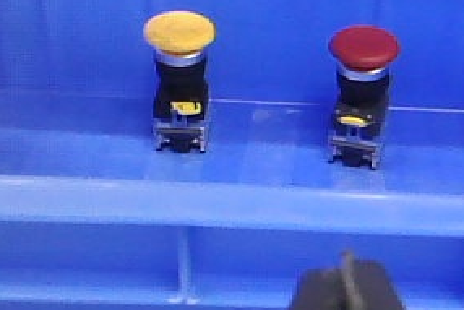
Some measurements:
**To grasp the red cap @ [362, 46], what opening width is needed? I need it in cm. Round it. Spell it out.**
Four centimetres

